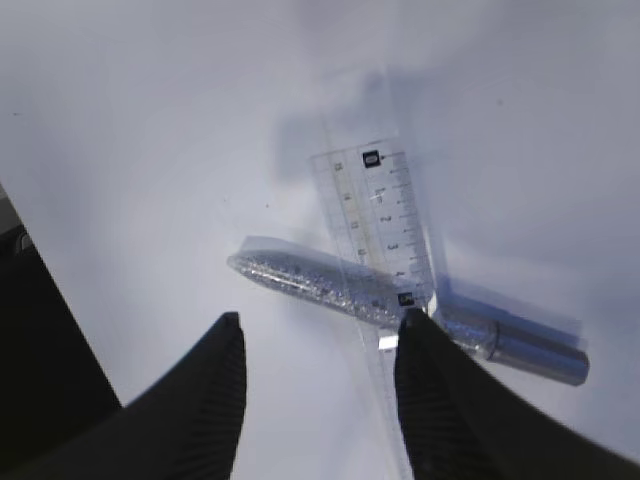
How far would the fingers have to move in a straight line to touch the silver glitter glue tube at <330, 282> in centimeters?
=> 6.3 cm.
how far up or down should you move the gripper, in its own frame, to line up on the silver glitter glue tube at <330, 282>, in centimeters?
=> 2.4 cm down.
